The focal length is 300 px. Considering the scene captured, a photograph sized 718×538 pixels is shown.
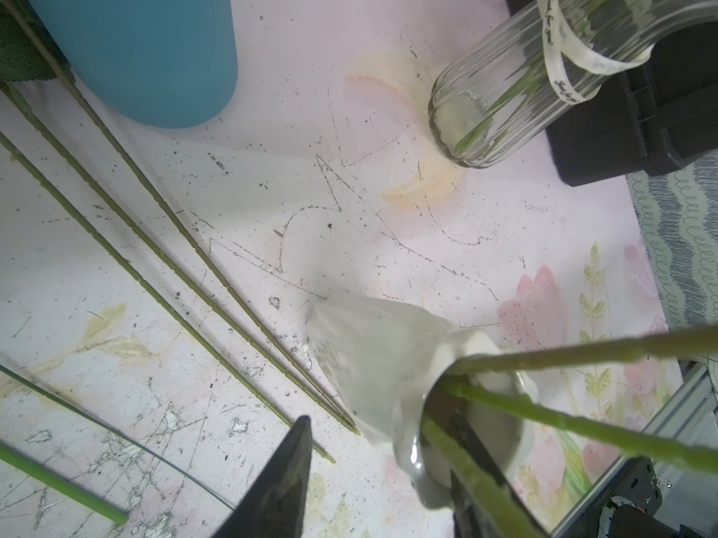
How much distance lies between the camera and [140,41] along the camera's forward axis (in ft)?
0.499

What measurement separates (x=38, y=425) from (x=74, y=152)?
0.532 feet

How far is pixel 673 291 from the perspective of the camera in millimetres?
468

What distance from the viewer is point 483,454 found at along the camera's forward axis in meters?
0.075

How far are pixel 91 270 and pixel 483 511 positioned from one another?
0.255m

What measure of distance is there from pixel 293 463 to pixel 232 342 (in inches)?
6.95

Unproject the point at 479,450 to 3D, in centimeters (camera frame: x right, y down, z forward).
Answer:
(3.1, 4.3, 7.6)

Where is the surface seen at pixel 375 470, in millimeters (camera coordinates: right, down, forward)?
(15, 166, 269)

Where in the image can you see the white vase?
(374, 364)

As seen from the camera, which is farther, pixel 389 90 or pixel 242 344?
pixel 389 90

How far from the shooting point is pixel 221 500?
0.229 m

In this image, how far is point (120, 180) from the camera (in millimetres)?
218

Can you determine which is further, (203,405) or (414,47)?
(414,47)

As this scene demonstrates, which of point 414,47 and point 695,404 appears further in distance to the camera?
point 695,404

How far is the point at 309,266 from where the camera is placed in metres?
0.259

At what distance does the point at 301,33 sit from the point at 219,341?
10.03 inches

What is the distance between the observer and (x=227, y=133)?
243 millimetres

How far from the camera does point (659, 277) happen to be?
0.478 meters
